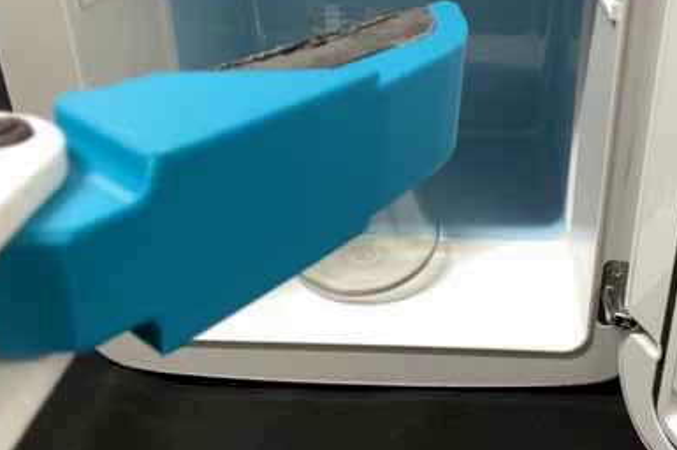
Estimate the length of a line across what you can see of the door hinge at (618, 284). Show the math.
True span ~ 2.8 cm
Edge pixels: (618, 262), (618, 327)
Apparent span = 327 - 262 = 65 px
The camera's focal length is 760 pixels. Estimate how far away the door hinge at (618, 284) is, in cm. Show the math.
Distance from the camera = focal length * true span / apparent span = 760 * 2.8 / 65 = 32.7 cm
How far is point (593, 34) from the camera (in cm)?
34.5
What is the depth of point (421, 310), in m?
0.38
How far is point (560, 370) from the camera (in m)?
0.36
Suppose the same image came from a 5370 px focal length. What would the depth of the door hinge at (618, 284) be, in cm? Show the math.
Distance from the camera = focal length * true span / apparent span = 5370 * 2.8 / 65 = 231.3 cm
